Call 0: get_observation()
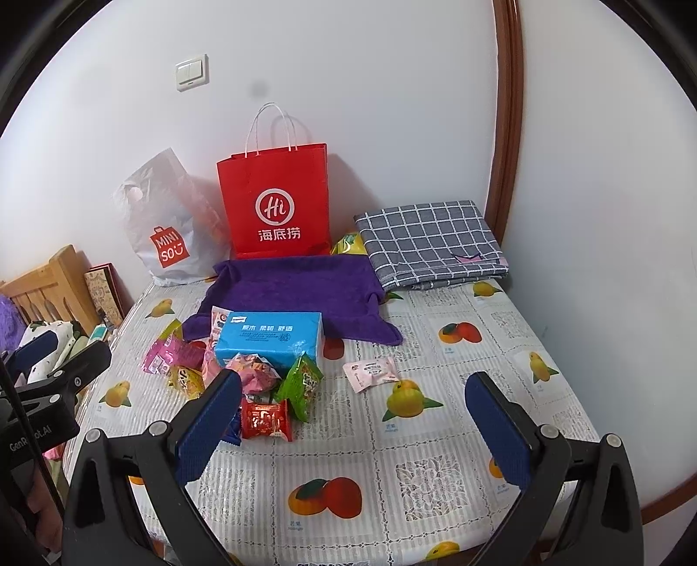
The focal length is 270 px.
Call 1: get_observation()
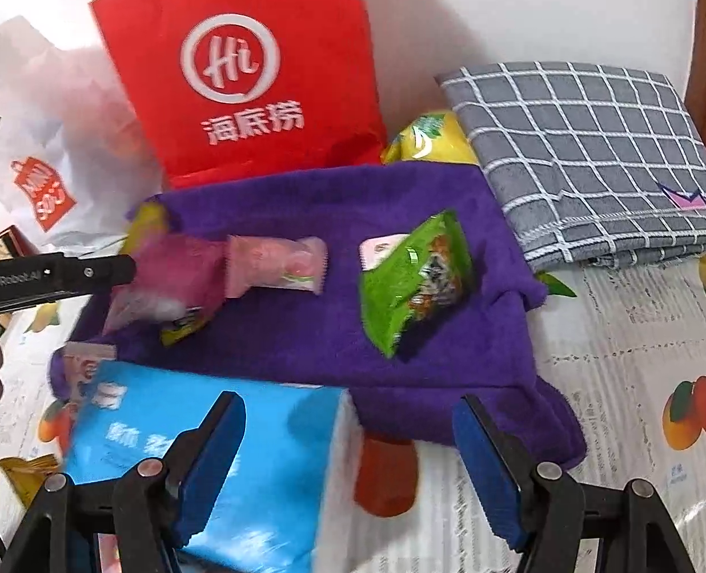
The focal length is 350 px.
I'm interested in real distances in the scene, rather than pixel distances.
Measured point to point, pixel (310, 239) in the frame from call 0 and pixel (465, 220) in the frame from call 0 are 401 millimetres apart.
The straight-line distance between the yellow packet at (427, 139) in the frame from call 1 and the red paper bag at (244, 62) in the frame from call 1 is 174 millimetres.
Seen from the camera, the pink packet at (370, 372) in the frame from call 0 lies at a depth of 363 millimetres.
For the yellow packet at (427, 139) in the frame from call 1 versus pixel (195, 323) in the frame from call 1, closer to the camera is pixel (195, 323) in the frame from call 1.
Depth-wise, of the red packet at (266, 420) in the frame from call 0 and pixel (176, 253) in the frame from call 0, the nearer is the red packet at (266, 420) in the frame from call 0.
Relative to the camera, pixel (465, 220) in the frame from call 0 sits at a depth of 644 millimetres.
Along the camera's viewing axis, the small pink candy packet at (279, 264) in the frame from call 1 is 255 millimetres out.
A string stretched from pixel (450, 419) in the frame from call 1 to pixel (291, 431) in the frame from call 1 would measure 77 millimetres.
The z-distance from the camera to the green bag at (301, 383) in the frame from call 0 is 314 millimetres.
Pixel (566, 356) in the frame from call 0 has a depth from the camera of 458 millimetres.
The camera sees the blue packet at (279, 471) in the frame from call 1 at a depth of 120 millimetres.
